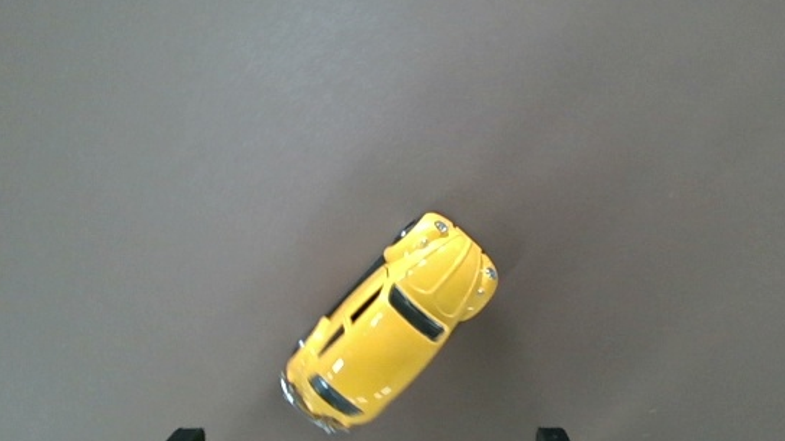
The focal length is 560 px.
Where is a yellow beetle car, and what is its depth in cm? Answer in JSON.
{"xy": [433, 278], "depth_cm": 23.4}
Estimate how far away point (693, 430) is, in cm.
28.0
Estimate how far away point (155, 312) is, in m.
0.255
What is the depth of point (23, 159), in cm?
24.1
